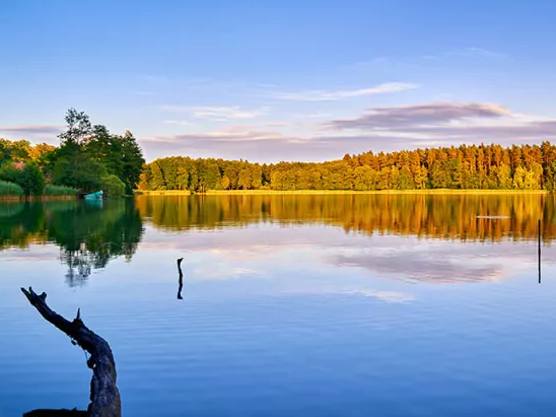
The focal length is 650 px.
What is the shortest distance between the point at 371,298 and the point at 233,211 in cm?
5361

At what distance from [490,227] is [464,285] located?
84.1ft

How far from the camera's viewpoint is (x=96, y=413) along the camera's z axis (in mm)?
8416

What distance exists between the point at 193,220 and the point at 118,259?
26.9 m

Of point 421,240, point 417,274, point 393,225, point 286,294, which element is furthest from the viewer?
point 393,225

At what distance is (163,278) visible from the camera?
75.0ft

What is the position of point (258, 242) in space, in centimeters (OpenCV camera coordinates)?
(-106, 186, 3536)

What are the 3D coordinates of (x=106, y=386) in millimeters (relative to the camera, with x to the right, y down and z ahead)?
(-2382, 2459, 9194)

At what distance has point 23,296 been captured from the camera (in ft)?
62.5

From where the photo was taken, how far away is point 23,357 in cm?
1276

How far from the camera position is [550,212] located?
215ft

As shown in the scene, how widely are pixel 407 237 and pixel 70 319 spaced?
2551cm

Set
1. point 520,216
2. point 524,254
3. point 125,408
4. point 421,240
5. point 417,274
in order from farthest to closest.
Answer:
point 520,216, point 421,240, point 524,254, point 417,274, point 125,408

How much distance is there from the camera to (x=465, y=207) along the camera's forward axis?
3121 inches

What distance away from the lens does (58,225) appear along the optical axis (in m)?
46.7

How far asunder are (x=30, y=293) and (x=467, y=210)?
211ft

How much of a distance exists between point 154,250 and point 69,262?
568 centimetres

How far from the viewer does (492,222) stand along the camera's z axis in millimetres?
50435

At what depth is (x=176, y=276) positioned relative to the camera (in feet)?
76.2

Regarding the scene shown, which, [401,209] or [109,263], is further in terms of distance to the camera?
[401,209]

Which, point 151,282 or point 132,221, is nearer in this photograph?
point 151,282

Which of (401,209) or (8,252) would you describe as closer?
(8,252)

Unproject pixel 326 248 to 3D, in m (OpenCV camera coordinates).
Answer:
(2.44, 1.99, 33.01)
